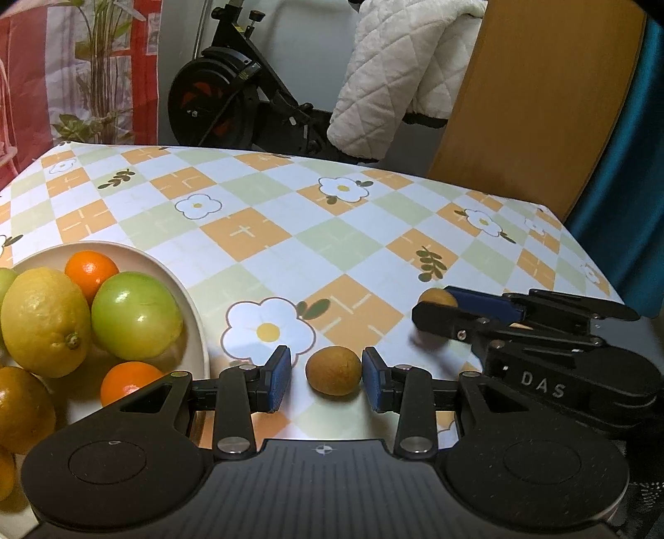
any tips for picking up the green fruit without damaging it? Close slowly around its middle with light force so the skin doesn't bruise, and lift straight up clear of its neighbours.
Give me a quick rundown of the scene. A black gripper with blue pads on its jaw tips is over a table with a checked, flower-patterned cover, and a small brown object sits between the jaws. Fruit is piled on a dish at the left, and a second gripper reaches in from the right. Behind the table there's an exercise bike, a white quilted item and a blue curtain.
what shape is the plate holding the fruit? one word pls Round
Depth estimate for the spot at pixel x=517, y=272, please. The camera sees the spot at pixel x=517, y=272 at a depth of 286 mm.
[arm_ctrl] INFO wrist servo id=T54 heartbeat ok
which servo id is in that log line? The servo id is T54.
